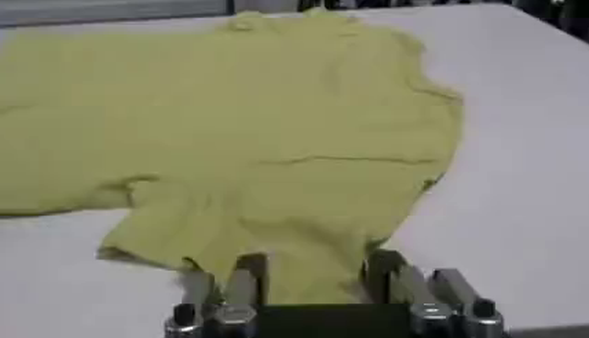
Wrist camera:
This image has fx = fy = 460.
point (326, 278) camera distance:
20.7 centimetres
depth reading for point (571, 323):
18.1 centimetres
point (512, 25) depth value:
48.9 centimetres
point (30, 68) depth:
44.2 centimetres
